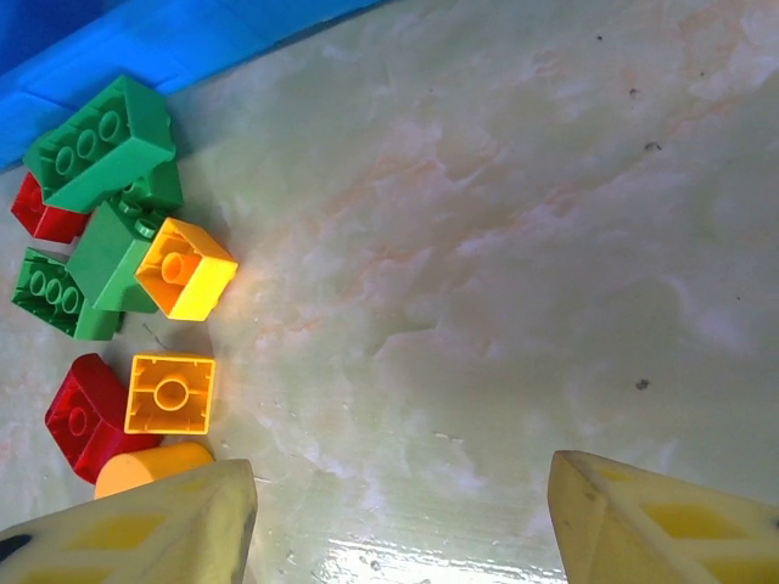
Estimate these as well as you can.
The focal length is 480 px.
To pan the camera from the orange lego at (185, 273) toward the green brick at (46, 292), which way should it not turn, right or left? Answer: Right
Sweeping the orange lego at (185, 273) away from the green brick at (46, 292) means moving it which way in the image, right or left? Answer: Right
